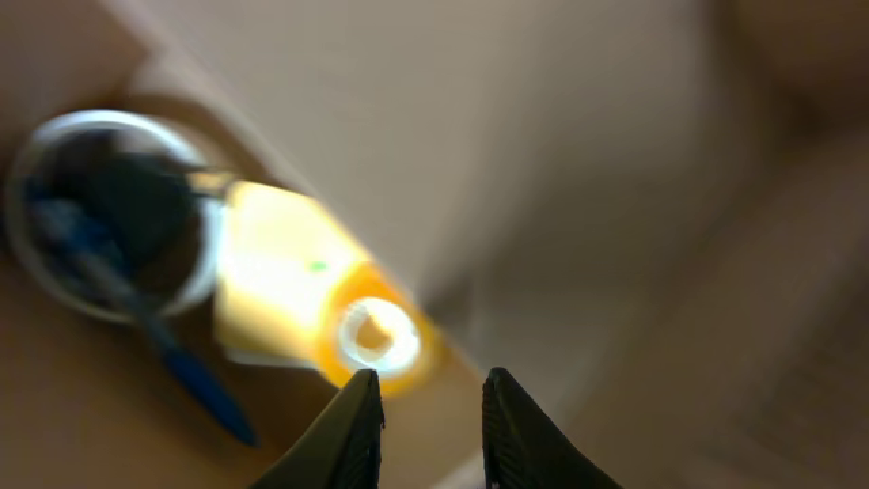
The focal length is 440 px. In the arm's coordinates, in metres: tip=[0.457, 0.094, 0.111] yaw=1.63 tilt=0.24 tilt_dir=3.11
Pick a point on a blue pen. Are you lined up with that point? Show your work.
Blue pen: at (59, 215)
Spot straight below the gripper: (426, 267)
Gap right in the image ~ -0.158 m
Gap up in the image ~ 0.027 m
Image right, in the arm's axes = (cos(yaw), sin(yaw)) = (cos(1.63), sin(1.63)) = (-0.059, 0.998)
Image up, in the arm's axes = (-sin(yaw), cos(yaw)) = (-0.998, -0.059)
Move = gap right * image right + gap up * image up = -0.158 * (-0.059, 0.998) + 0.027 * (-0.998, -0.059) = (-0.018, -0.159) m
New position = tip + move = (0.457, 0.094) + (-0.018, -0.159) = (0.439, -0.065) m
Length of the move = sqrt((-0.018)**2 + (-0.159)**2) = 0.160 m
Lined up (within 0.02 m)? 0.160 >= 0.02, so no
